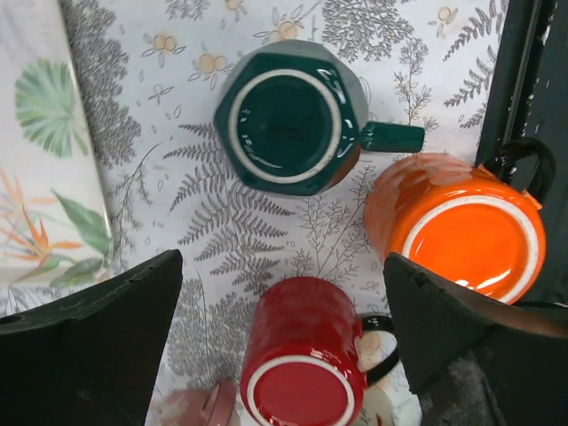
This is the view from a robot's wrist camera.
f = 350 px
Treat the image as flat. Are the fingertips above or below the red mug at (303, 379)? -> The fingertips appear above the red mug at (303, 379) in the image.
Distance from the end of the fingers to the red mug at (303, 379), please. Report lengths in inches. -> Around 4.3 in to the red mug at (303, 379).
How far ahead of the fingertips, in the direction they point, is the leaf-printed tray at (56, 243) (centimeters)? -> 9.2 cm more.
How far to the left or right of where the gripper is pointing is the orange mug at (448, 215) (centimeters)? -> About 8.5 cm to the right.
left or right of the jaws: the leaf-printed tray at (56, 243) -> From what I can see, left.
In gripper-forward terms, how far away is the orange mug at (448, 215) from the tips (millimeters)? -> 33 mm in the pointing direction.
